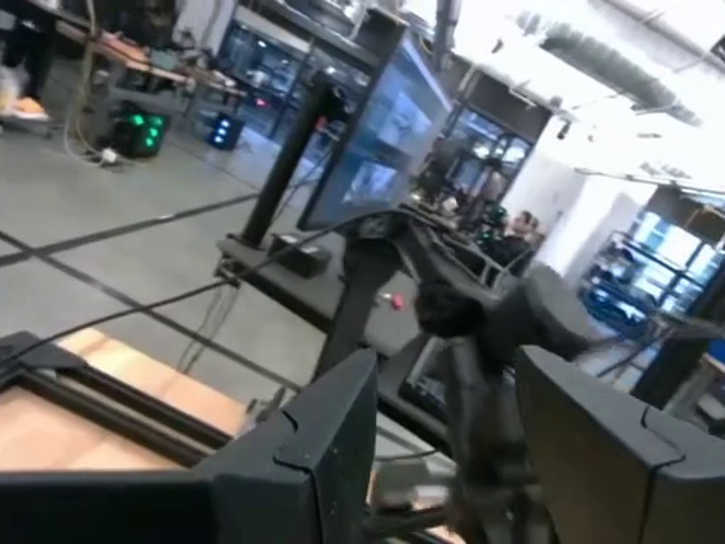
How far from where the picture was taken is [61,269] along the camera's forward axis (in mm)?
2524

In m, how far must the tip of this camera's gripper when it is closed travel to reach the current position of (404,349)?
1.017

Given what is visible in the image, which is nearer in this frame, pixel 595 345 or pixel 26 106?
pixel 595 345

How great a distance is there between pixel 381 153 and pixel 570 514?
3.552ft

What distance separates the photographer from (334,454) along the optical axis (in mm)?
67

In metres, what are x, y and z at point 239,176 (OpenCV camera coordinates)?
(-1.360, -1.069, 5.575)

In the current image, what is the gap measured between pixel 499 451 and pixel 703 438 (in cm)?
29.4

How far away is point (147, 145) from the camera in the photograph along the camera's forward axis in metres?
4.630

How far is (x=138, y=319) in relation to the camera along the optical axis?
8.056 feet

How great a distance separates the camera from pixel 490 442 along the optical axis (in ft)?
1.097

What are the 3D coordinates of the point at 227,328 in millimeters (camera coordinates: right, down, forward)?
(-746, 316, 2781)

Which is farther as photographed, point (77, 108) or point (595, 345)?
point (77, 108)

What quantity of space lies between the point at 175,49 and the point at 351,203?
4.889 meters

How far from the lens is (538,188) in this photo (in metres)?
5.103

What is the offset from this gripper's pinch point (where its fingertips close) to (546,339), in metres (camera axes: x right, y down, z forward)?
(0.114, 0.028, 0.233)

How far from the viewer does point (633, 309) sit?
16.134 ft

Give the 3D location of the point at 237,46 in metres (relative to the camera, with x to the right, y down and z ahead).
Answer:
(-1.344, -2.456, 5.428)

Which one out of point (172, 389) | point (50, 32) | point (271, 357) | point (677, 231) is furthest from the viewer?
point (677, 231)

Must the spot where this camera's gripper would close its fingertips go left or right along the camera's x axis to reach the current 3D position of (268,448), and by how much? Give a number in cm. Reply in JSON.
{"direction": "left", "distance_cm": 3.0}

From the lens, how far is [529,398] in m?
0.094

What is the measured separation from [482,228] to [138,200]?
10.387 feet

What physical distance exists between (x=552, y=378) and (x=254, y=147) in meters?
5.858

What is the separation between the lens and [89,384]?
2.298 ft

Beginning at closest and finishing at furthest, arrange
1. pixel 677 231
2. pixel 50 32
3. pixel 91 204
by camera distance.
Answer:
pixel 91 204 → pixel 50 32 → pixel 677 231

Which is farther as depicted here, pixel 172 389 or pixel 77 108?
pixel 77 108

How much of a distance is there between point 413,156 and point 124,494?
138.8 centimetres

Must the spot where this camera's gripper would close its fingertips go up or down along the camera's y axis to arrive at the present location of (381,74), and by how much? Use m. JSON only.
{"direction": "up", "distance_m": 0.374}
